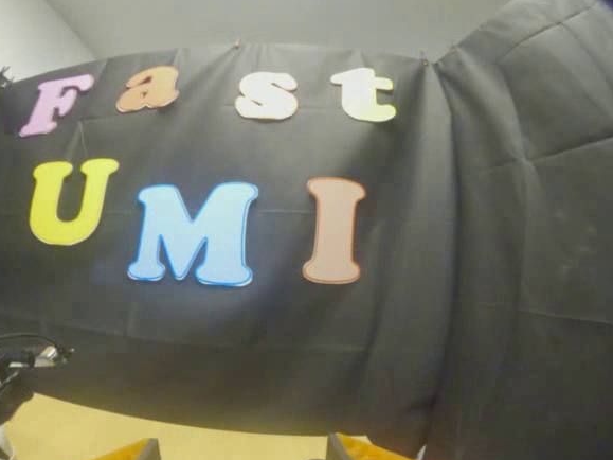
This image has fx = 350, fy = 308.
The depth of the black cloth wall seen at column 517, row 319 is 60.1cm.
The depth of the surface at column 93, row 429 is 48.5cm.
The depth of the surface at column 410, row 169 is 94.7cm.
The depth of the surface at column 431, row 231 is 87.8cm.
The depth of the surface at column 126, row 268 is 82.7cm.
